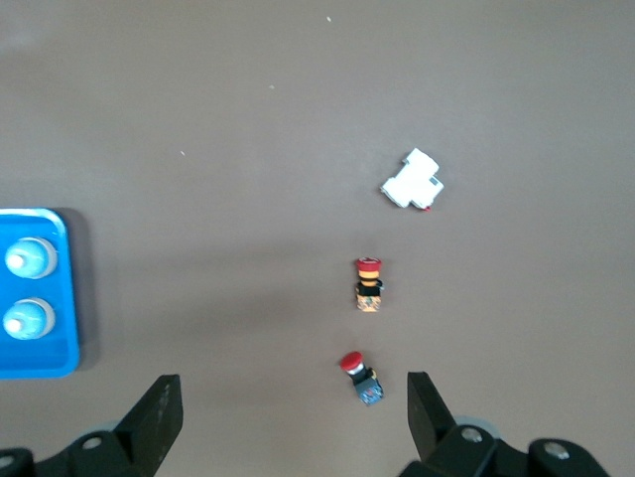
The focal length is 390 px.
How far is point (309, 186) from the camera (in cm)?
58.6
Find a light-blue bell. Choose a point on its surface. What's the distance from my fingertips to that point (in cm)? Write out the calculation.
Where the fingertips would meet: at (294, 380), depth ≈ 16.4 cm
Light-blue bell: at (32, 257), depth ≈ 56.3 cm
Forward = object depth - fingertip depth = 56.3 - 16.4 = 39.9 cm
Right of the fingertips ≈ -41.5 cm
Down from the fingertips ≈ -3.3 cm
Straight-line distance = √(forward² + right² + down²) = √(39.9² + (-41.5)² + (-3.3)²) = 57.7 cm
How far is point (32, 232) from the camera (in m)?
0.595
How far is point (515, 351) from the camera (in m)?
0.611
